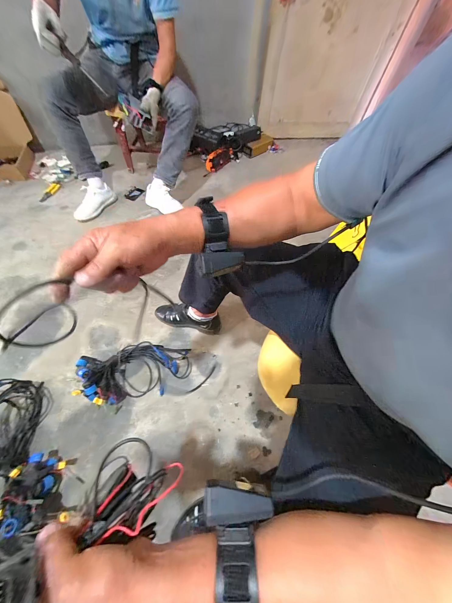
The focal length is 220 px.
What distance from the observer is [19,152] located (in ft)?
4.394

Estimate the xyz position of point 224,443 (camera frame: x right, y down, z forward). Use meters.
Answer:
(-0.006, 0.448, 0.689)

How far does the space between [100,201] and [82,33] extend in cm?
64.4

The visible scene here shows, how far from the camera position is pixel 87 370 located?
0.661 metres

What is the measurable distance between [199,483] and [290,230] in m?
0.717

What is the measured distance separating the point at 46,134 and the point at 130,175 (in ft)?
1.711

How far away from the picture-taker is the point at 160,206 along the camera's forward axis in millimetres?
1091

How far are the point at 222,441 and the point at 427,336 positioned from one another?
0.675 meters

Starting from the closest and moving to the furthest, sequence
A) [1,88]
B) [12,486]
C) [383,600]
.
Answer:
[383,600] → [12,486] → [1,88]

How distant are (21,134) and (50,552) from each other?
6.351 feet

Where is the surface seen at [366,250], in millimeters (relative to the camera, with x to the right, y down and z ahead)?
(166, -61, 258)

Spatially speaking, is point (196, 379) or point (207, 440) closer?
point (207, 440)

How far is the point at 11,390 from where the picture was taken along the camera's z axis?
0.669 metres

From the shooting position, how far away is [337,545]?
0.202 metres

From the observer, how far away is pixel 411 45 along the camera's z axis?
139.0 cm

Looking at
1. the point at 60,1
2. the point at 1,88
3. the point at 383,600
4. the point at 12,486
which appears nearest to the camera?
the point at 383,600

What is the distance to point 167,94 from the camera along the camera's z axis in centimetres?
91.1

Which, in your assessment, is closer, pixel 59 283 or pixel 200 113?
pixel 59 283

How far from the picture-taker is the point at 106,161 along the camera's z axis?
1.363 m

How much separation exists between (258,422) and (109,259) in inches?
27.64

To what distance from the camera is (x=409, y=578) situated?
0.570ft

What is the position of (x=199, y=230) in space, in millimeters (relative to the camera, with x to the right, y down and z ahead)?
(-36, -96, 294)
